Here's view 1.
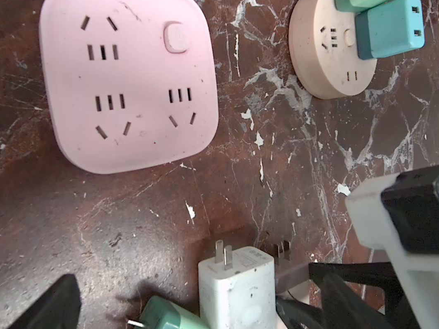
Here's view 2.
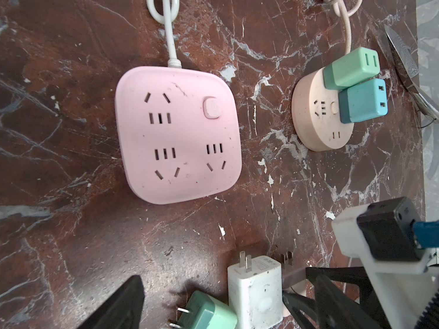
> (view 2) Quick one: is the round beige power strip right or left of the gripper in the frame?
Right
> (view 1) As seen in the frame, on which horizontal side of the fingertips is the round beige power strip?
Right
